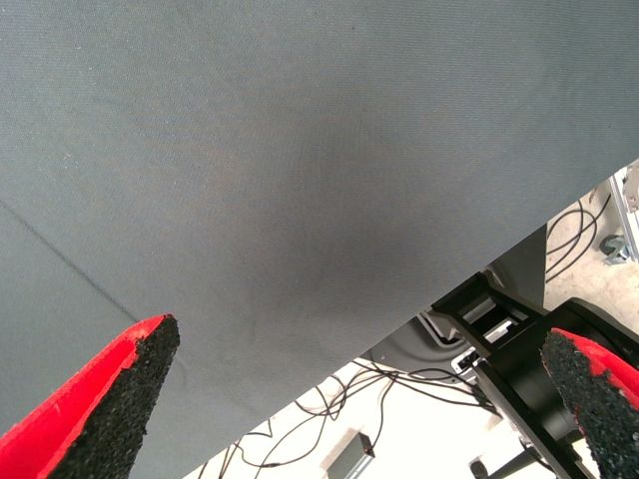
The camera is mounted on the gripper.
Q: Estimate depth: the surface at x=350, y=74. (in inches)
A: 7.7 inches from the camera.
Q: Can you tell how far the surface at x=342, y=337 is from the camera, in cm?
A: Looks like 24.0 centimetres.
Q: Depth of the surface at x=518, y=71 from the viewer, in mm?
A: Around 208 millimetres.
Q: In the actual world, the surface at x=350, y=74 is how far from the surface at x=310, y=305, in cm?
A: Just about 12.9 centimetres.
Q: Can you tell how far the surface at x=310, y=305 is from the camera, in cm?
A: It's roughly 23.0 centimetres from the lens.
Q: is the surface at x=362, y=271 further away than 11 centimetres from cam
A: yep
